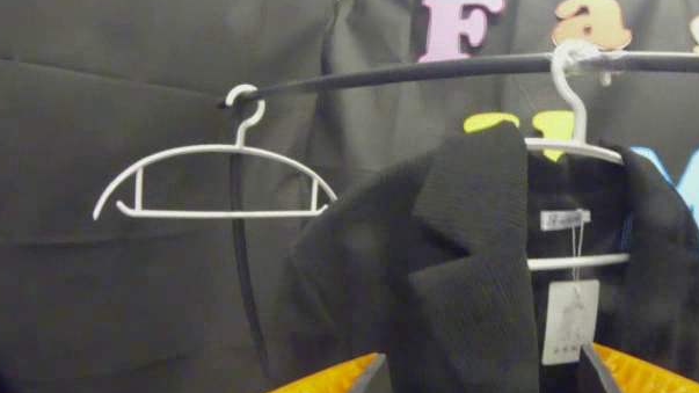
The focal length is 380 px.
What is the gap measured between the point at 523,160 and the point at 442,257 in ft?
0.282

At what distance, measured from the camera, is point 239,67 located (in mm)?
1035

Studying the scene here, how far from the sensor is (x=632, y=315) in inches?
7.83

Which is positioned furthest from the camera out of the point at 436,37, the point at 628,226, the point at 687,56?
the point at 436,37

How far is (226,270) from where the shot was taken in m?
1.062

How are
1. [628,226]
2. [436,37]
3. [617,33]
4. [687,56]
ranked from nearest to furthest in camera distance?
[687,56] < [628,226] < [617,33] < [436,37]

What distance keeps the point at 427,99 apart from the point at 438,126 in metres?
0.106

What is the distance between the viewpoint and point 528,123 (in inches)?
34.50

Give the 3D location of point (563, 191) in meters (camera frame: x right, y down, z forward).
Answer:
(0.174, -0.002, 0.266)

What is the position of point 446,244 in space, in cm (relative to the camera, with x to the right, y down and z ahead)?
(5.1, 2.9, 19.2)

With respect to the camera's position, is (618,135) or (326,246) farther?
(618,135)

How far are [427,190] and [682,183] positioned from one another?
80.9cm

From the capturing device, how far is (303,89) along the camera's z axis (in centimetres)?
43.7

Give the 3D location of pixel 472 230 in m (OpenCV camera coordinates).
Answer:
(0.063, 0.021, 0.185)

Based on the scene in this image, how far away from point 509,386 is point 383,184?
0.152 m

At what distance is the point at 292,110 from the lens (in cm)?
117.3

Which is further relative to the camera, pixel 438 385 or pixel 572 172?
pixel 572 172

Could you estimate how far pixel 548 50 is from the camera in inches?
34.29

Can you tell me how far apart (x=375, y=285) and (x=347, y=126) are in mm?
972

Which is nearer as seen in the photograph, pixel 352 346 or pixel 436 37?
pixel 352 346

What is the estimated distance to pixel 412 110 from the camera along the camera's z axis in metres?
1.047

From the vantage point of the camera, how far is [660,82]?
0.637 meters

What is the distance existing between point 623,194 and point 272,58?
1124 millimetres
